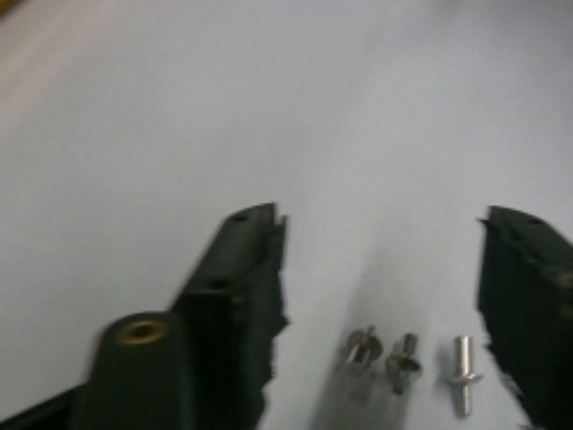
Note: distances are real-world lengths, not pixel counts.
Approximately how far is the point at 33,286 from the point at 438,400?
10.4cm

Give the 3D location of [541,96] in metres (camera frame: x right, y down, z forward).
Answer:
(0.103, -0.048, 0.197)

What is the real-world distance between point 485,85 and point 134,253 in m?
0.147

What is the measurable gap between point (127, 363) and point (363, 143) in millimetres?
124

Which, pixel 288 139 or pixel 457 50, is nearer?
pixel 288 139

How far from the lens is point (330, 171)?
6.37 inches

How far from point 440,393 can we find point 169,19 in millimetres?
166

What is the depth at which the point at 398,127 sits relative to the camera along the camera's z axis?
0.582 ft

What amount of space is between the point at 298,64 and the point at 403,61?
0.141ft

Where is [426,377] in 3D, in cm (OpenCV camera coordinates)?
(3.5, 4.1, 12.3)

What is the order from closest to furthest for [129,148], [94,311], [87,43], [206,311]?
1. [206,311]
2. [94,311]
3. [129,148]
4. [87,43]

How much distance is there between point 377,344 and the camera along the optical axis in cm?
12.7

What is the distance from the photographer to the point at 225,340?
0.241ft

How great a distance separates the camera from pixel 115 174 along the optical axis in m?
0.154

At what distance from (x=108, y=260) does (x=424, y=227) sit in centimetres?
9.0

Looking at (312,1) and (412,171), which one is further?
(312,1)

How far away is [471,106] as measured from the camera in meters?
0.188

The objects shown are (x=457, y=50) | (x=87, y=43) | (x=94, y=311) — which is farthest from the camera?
(x=457, y=50)

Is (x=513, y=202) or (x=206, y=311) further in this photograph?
(x=513, y=202)

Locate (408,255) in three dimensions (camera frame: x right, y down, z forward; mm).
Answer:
(36, 12, 145)

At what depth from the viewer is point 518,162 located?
0.173 meters

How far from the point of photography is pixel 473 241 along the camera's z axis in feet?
0.492

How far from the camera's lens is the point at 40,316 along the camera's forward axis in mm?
126
